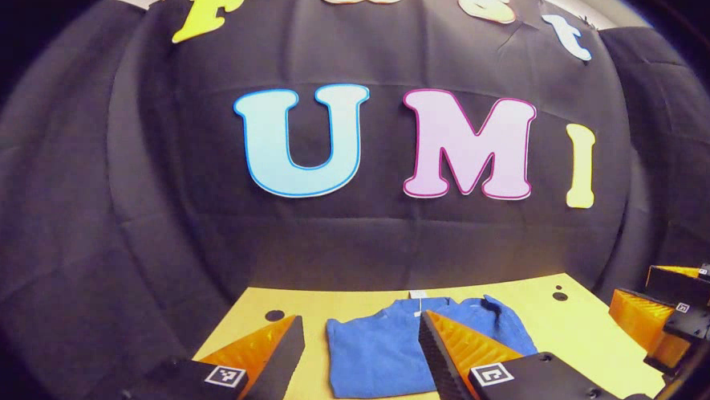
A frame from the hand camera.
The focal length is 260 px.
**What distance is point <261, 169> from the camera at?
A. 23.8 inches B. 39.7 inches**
A

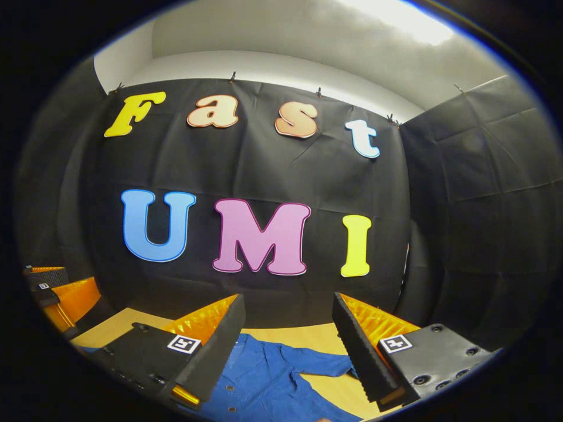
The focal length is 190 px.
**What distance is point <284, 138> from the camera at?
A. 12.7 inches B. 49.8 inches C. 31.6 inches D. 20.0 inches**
C

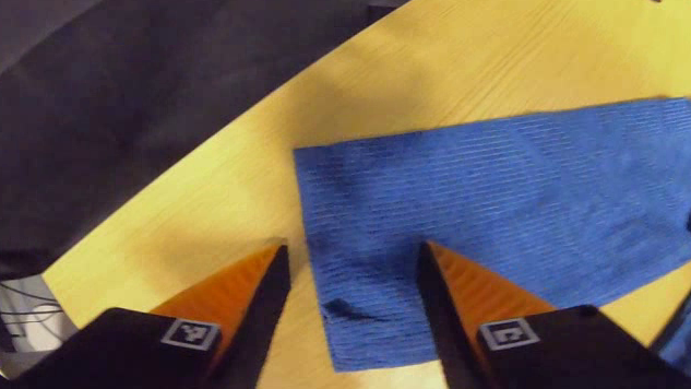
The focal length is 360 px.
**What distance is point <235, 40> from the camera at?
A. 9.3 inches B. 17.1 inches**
B

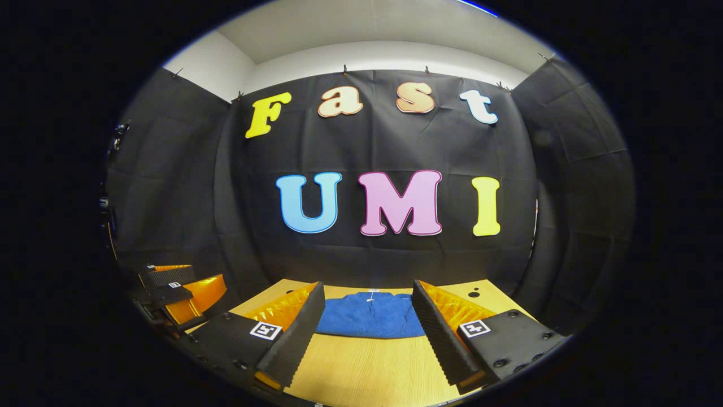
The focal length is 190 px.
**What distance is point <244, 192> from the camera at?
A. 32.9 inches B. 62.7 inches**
A

